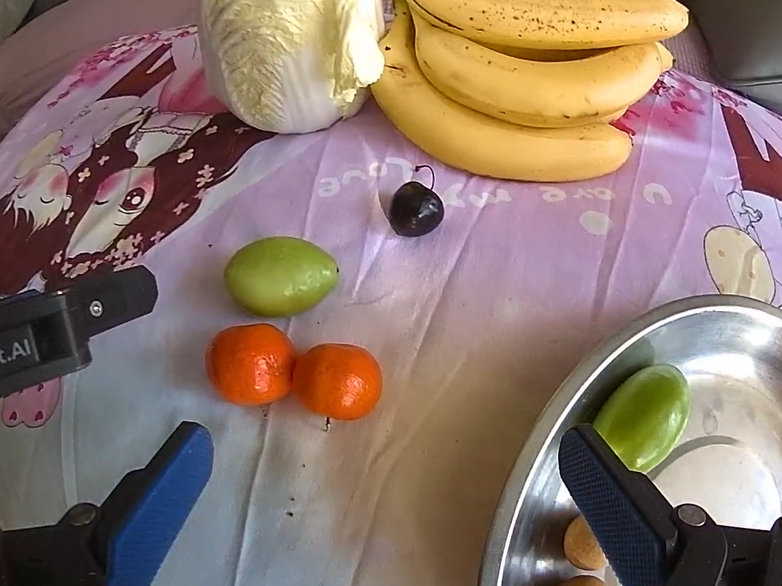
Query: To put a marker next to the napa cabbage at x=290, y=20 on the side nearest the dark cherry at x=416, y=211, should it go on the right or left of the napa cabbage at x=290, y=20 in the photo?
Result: right
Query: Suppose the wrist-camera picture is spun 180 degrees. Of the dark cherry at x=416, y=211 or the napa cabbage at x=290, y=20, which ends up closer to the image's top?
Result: the dark cherry
